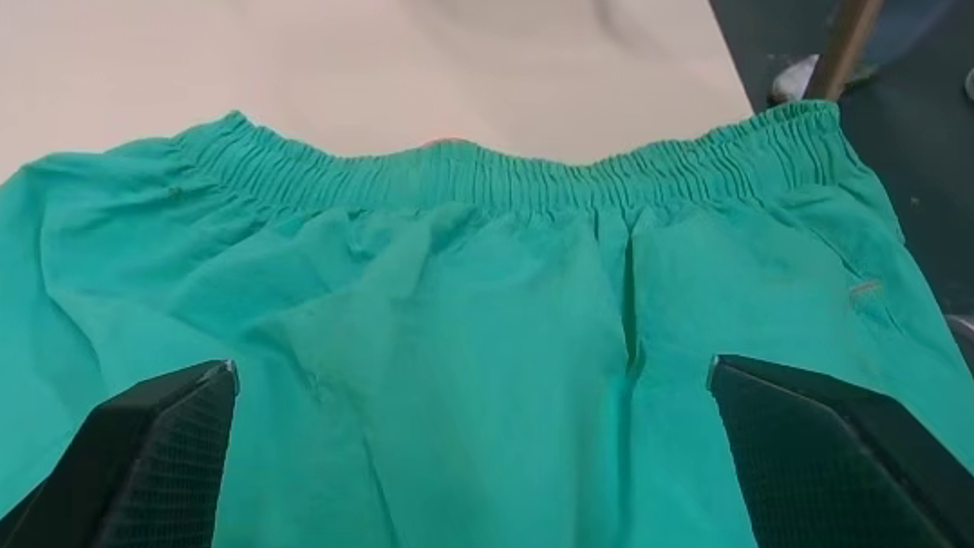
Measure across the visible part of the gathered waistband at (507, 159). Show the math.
Actual span ≈ 20.9 cm
Edge pixels: (192, 165), (854, 153)
Span in pixels = √((854 − 192)² + (165 − 153)²) = 662 px
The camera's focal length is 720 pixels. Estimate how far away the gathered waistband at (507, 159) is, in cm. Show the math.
Distance = focal length × actual span ÷ span in pixels = 720 × 20.9 ÷ 662 = 22.7 cm
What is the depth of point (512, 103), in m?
0.275
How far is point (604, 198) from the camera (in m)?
0.220
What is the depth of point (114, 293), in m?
0.210
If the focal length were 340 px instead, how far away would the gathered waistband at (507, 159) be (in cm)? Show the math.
Distance = focal length × actual span ÷ span in pixels = 340 × 20.9 ÷ 662 = 10.7 cm
